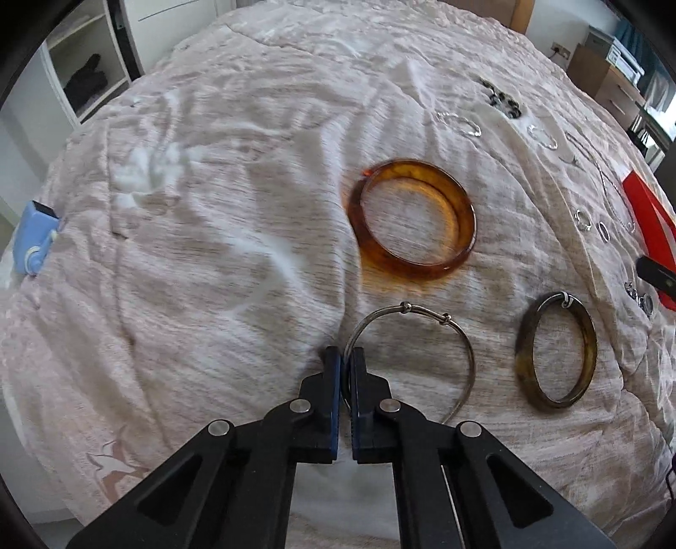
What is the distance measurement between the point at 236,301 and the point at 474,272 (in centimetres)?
12.5

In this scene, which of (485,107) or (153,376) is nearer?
(153,376)

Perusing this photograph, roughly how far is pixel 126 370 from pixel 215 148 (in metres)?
0.154

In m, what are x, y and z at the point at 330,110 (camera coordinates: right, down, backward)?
(-0.010, -0.127, -0.156)

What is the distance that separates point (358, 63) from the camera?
219 millimetres

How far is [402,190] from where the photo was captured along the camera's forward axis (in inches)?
5.72

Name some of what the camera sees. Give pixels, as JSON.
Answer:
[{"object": "dark olive bangle", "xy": [556, 351]}, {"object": "amber bangle", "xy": [412, 219]}, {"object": "thin silver bangle", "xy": [458, 337]}]

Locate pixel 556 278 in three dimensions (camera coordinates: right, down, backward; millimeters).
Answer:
(139, -6, -128)

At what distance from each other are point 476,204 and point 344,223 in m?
0.085

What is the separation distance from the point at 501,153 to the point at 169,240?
24.1cm

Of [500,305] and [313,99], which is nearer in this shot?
[500,305]

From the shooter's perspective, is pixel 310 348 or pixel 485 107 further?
pixel 485 107

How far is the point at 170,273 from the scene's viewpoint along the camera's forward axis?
118 mm

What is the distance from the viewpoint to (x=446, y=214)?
142 mm

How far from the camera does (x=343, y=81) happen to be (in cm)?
17.7

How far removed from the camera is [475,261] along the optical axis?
134 millimetres

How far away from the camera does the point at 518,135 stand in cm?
16.1

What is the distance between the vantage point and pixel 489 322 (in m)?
0.124
